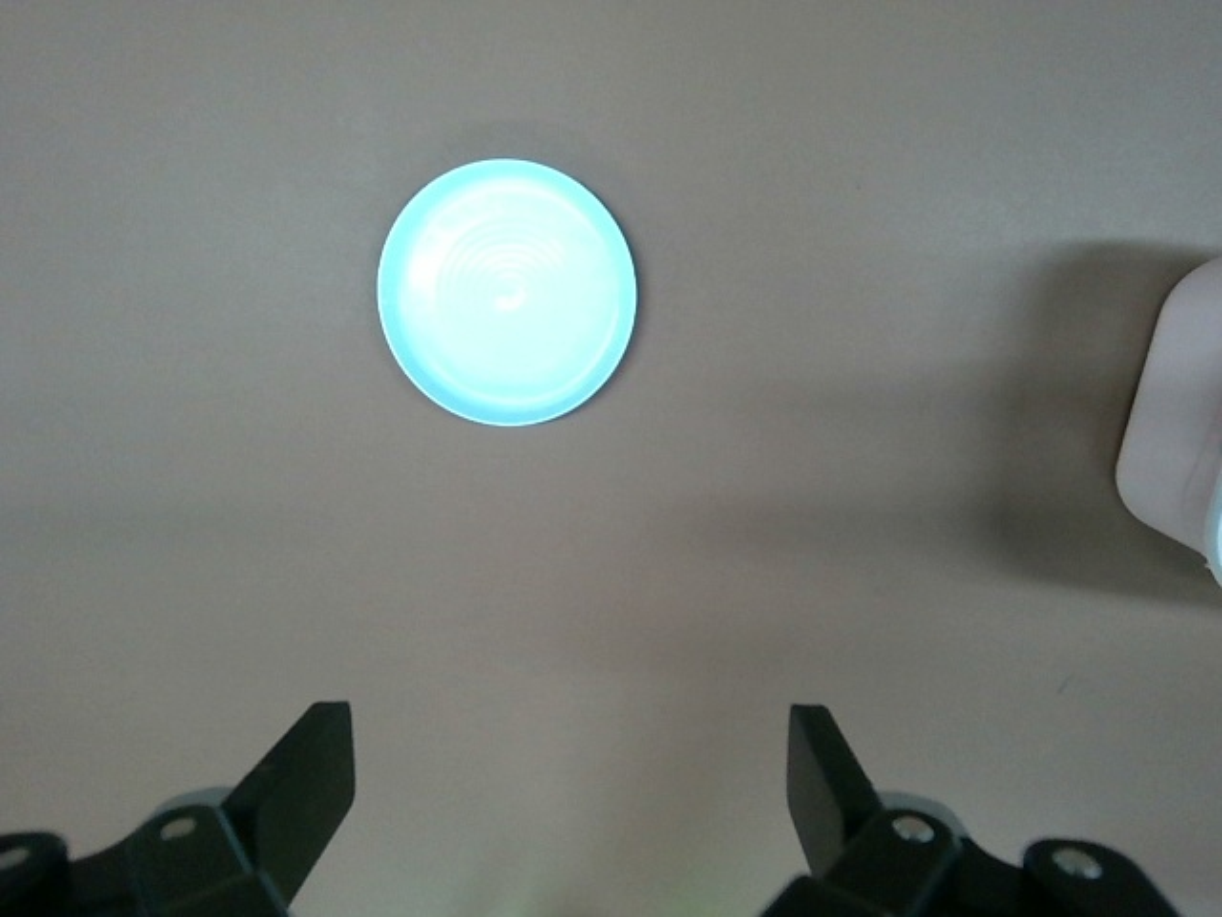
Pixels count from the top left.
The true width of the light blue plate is 7.3 inches.
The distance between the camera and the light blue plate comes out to 21.2 inches.
